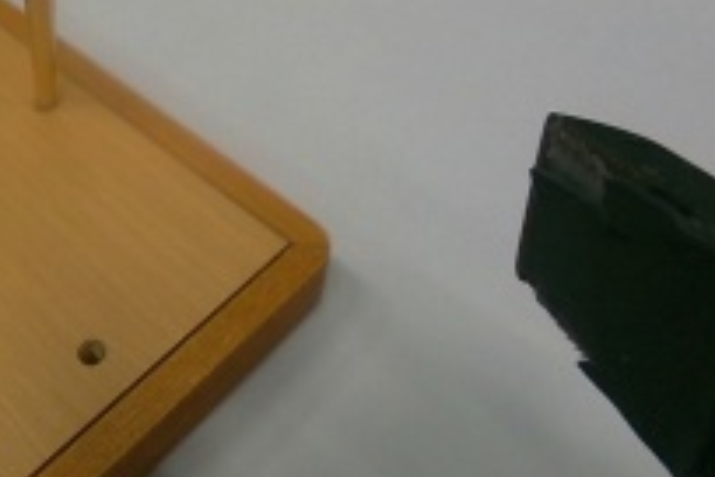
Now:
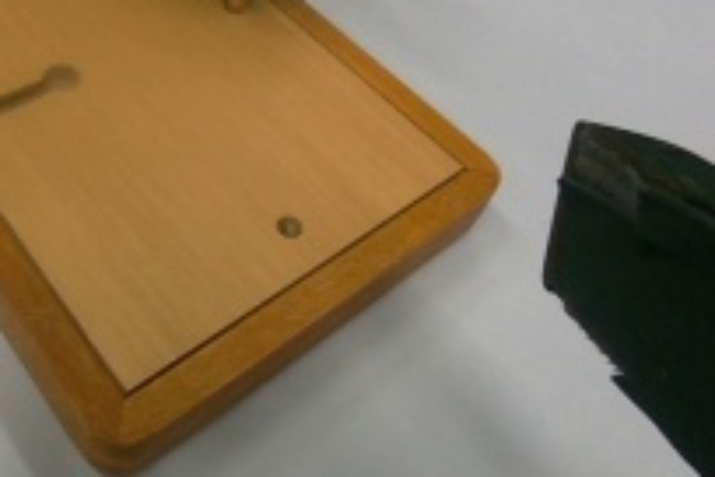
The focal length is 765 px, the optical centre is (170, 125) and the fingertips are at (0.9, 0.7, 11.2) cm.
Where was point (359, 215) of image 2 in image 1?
[170, 323]
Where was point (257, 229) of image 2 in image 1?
[56, 362]
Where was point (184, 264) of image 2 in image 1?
out of view
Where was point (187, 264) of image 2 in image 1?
out of view
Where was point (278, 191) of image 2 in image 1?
[81, 310]
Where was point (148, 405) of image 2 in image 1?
out of view
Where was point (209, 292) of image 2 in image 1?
out of view
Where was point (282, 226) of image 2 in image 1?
[83, 352]
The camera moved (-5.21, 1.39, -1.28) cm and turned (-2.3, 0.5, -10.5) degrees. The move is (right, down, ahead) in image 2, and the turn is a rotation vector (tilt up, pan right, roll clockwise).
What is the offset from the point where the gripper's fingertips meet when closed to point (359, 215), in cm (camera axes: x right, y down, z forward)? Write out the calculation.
Match in image 1: (170, 323)
Lens distortion: small
Corrected for the turn = (170, 323) rotated by (2.3, -0.5, 10.5) degrees = (130, 287)
Shift in x = 130 - 359 = -229 px
Pixels from centre = 130 - 170 = -40 px
Depth = (focal length · move right - pixels from centre · move ahead) / shift = (765 · (-5.21) - (-40) · (-1.28)) / (-229) = (-3985.65 - 51.2) / (-229) = -4036.85 / (-229) = 17.6 cm
Right of the camera = (x - centre x) · depth / focal length = (359 - 170) · 17.6 / 765 = 4.3 cm
Down from the camera = (y - centre y) · depth / focal length = (215 - 125) · 17.6 / 765 = 2.1 cm
From the fingertips = (right, down, depth) - fingertips = (4.3, 2.1, 17.6) - (0.9, 0.7, 11.2) = (3.4, 1.4, 6.4) cm
Is that point where the fingertips would close? no
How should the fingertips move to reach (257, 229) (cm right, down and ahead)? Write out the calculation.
Match in image 1: (56, 362)
Lens distortion: small
Corrected for the turn = (56, 362) rotated by (2.3, -0.5, 10.5) degrees = (12, 304)
Shift in x = 12 - 257 = -245 px
Pixels from centre = 12 - 170 = -158 px
Depth = (focal length · move right - pixels from centre · move ahead) / shift = (765 · (-5.21) - (-158) · (-1.28)) / (-245) = (-3985.65 - 202.24) / (-245) = -4187.89 / (-245) = 17.1 cm
Right of the camera = (x - centre x) · depth / focal length = (257 - 170) · 17.1 / 765 = 1.9 cm
Down from the camera = (y - centre y) · depth / focal length = (229 - 125) · 17.1 / 765 = 2.3 cm
From the fingertips = (right, down, depth) - fingertips = (1.9, 2.3, 17.1) - (0.9, 0.7, 11.2) = (1.0, 1.6, 5.9) cm
Is that point where the fingertips would close? no
